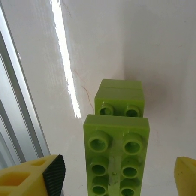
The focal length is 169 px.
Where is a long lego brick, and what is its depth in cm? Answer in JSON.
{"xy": [116, 158], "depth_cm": 9.5}
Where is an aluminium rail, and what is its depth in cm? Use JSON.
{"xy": [10, 111], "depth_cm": 20.8}
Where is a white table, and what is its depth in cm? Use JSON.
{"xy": [194, 64], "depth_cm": 16.6}
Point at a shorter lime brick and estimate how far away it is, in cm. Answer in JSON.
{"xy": [119, 99], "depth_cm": 10.4}
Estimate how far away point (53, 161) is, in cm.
8.1
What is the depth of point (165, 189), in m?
0.249
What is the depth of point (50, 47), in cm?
16.9
